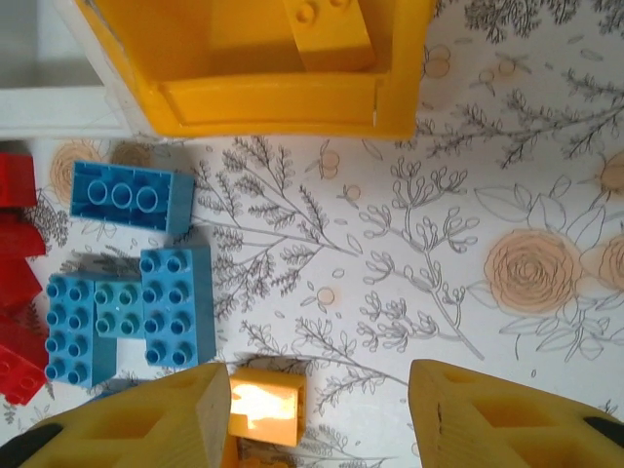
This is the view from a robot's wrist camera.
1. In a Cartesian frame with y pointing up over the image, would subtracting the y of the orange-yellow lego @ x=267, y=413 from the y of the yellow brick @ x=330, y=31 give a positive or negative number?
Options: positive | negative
positive
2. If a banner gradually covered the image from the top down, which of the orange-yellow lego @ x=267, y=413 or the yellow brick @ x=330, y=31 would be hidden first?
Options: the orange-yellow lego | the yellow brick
the yellow brick
